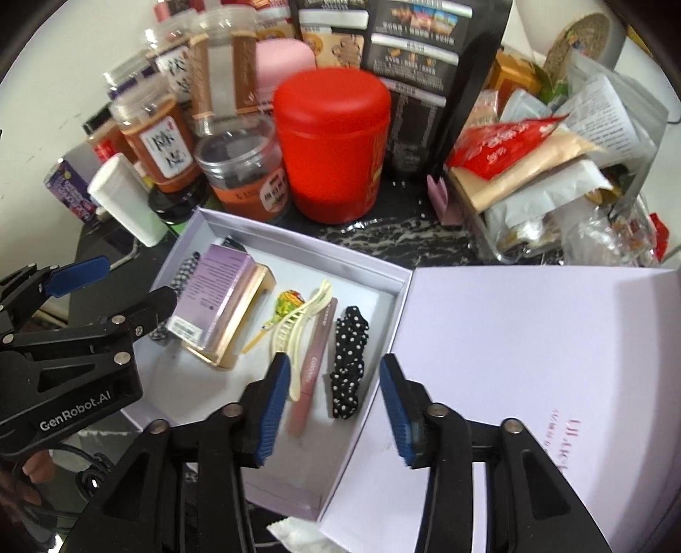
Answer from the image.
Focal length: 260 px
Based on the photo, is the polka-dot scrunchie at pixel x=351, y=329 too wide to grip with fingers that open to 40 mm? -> no
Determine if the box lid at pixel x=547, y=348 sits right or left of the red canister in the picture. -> right
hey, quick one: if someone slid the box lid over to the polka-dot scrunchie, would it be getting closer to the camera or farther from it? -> farther
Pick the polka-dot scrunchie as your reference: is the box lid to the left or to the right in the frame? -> right
